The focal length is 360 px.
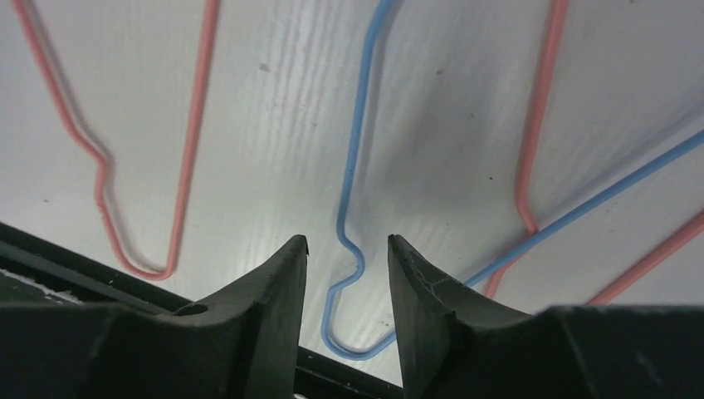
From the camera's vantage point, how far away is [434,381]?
0.217 feet

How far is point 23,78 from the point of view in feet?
0.570

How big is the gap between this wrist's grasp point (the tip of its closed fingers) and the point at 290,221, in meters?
0.041

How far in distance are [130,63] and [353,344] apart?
18.2 cm

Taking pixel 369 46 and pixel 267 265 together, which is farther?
pixel 369 46

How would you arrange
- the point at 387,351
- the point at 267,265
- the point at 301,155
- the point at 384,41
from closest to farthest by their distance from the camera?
the point at 267,265 < the point at 384,41 < the point at 301,155 < the point at 387,351

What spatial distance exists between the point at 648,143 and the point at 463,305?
107mm

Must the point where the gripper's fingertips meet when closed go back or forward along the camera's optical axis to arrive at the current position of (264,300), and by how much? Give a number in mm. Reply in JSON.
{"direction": "back", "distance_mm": 69}

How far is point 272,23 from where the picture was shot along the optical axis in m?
0.138

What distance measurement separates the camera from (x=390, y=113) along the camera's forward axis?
144 millimetres

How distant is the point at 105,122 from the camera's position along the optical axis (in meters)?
0.175

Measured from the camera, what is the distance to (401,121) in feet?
0.472

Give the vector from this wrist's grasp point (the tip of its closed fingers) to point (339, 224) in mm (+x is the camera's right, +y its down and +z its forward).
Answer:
(-4, -5, 22)

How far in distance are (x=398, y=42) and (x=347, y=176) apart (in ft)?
0.192

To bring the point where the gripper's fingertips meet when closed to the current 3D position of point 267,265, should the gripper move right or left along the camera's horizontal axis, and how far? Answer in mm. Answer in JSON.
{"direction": "left", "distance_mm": 23}

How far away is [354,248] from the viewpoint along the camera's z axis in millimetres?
176

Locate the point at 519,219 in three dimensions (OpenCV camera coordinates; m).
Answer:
(0.072, 0.008, 0.152)

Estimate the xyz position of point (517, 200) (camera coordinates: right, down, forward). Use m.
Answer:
(0.069, 0.000, 0.148)

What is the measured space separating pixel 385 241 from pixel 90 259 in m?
0.191

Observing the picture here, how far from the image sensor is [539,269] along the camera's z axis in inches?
6.32

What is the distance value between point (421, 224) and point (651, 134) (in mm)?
90

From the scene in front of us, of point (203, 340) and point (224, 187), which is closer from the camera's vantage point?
point (203, 340)

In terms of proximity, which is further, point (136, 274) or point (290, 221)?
point (136, 274)

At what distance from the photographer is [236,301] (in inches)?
3.13

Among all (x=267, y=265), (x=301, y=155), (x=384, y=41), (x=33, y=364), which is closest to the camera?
(x=33, y=364)

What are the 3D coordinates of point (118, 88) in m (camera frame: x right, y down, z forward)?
(-0.107, -0.052, 0.165)
